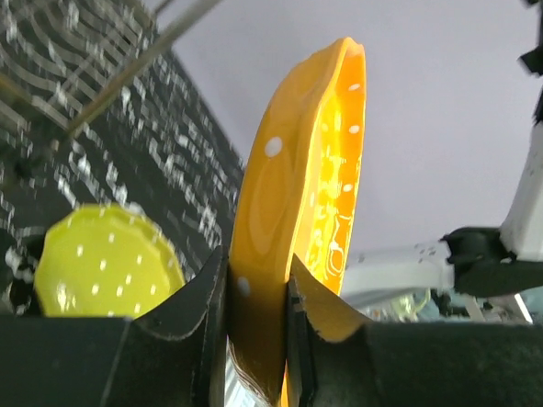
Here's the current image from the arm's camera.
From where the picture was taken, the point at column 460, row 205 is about 818 millimetres away.
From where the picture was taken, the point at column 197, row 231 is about 614 millimetres away.
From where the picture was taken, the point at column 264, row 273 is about 111 millimetres away.
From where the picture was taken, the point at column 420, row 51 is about 718 millimetres away.
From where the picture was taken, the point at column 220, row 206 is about 705 millimetres away.
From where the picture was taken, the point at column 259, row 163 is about 121 millimetres away.
